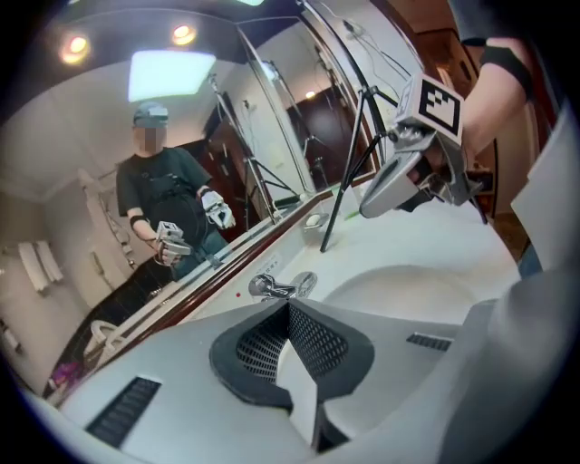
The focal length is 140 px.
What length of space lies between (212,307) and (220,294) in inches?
1.32

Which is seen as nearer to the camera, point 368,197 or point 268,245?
point 368,197

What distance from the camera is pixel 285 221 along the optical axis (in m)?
0.426

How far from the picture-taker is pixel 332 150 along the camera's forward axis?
0.732m

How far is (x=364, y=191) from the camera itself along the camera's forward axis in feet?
1.863

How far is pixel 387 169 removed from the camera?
17.2 centimetres

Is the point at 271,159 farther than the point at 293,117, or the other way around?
the point at 271,159

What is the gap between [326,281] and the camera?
12.51 inches

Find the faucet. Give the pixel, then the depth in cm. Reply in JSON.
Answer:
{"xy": [269, 288], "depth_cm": 22.4}

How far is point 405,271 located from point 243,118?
1310 mm

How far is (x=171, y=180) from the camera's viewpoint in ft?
1.994

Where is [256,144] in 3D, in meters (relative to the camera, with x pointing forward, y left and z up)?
(0.915, 0.233, 0.644)

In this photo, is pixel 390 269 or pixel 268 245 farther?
pixel 268 245

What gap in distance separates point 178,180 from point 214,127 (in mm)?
1268

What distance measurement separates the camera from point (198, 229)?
732 mm

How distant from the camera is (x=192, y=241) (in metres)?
0.709

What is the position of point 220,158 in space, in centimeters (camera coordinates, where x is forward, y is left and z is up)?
(154.0, 86.8, 93.1)

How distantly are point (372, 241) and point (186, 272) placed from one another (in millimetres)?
935
